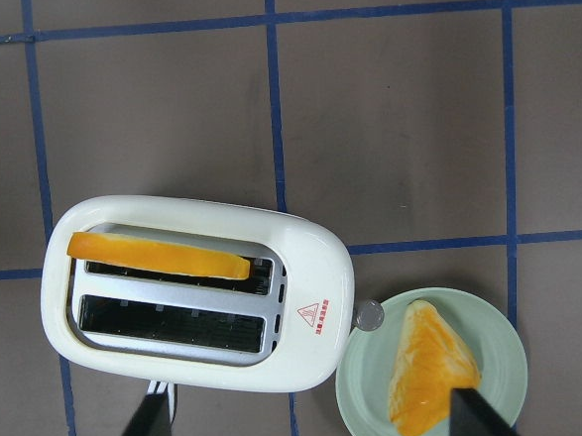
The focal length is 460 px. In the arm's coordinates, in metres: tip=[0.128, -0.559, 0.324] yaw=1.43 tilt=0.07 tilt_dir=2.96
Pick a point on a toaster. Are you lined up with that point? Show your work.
Toaster: at (313, 261)
Where the gripper would land: (290, 306)
Gap right in the picture ≈ 0.018 m
Gap up in the picture ≈ 0.032 m
Picture right, in the arm's axes = (cos(yaw), sin(yaw)) = (cos(1.43), sin(1.43)) = (0.140, 0.990)
Picture up, in the arm's axes = (-sin(yaw), cos(yaw)) = (-0.990, 0.140)
Move = gap right × picture right + gap up × picture up = 0.018 × (0.140, 0.990) + 0.032 × (-0.990, 0.140) = (-0.029, 0.022) m
Goal = tip + move = (0.128, -0.559) + (-0.029, 0.022) = (0.099, -0.537) m
Distance to move = √((-0.029)² + 0.022²) = 0.036 m
Lined up (within 0.02 m)? 0.036 ≥ 0.02, so no
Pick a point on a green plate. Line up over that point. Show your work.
Green plate: at (350, 392)
Where the gripper would land: (290, 306)
Gap right in the picture ≈ 0.067 m
Gap up in the picture ≈ -0.127 m
Picture right, in the arm's axes = (cos(yaw), sin(yaw)) = (cos(1.43), sin(1.43)) = (0.140, 0.990)
Picture up, in the arm's axes = (-sin(yaw), cos(yaw)) = (-0.990, 0.140)
Move = gap right × picture right + gap up × picture up = 0.067 × (0.140, 0.990) + (-0.127) × (-0.990, 0.140) = (0.135, 0.049) m
Goal = tip + move = (0.128, -0.559) + (0.135, 0.049) = (0.263, -0.510) m
Distance to move = √(0.135² + 0.049²) = 0.144 m
Lined up to begin with (within 0.02 m)? 0.144 ≥ 0.02, so no
